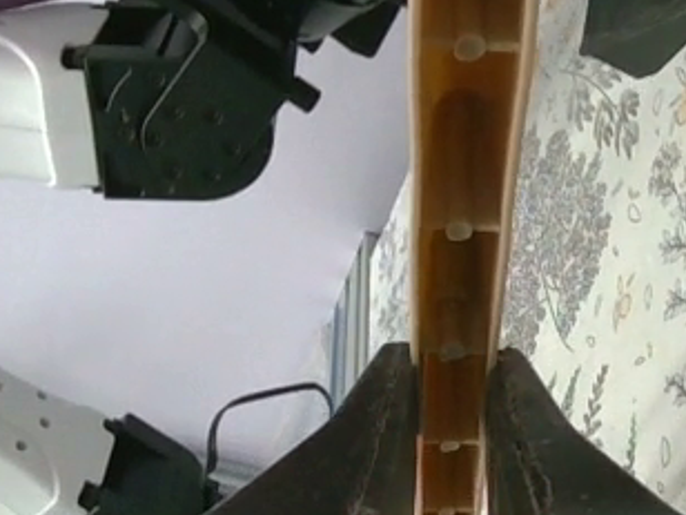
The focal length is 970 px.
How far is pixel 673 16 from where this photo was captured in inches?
9.19

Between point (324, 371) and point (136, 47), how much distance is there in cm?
46.2

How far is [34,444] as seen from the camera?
1.551 ft

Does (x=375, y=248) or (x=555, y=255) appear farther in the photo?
(x=375, y=248)

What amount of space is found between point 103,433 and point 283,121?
0.931 feet

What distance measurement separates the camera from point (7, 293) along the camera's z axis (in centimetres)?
78.7

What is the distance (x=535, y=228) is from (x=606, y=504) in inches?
12.47

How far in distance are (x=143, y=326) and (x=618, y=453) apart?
1.919 feet

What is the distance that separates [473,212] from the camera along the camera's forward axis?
10.9 centimetres

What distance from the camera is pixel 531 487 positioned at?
0.284 ft

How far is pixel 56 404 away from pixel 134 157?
18.2 cm

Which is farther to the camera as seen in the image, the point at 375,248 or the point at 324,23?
the point at 375,248

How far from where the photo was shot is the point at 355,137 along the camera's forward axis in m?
0.702

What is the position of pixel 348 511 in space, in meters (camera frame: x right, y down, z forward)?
(0.001, 0.021, 0.082)

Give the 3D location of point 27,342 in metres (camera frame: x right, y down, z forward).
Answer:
(-0.250, 0.068, 0.812)

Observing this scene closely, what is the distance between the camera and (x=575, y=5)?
0.420 m

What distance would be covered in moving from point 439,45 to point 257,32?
0.260m

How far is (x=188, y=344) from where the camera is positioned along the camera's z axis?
2.672 ft

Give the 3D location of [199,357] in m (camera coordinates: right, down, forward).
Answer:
(-0.116, 0.083, 0.822)

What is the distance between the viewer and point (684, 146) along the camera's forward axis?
28.4cm
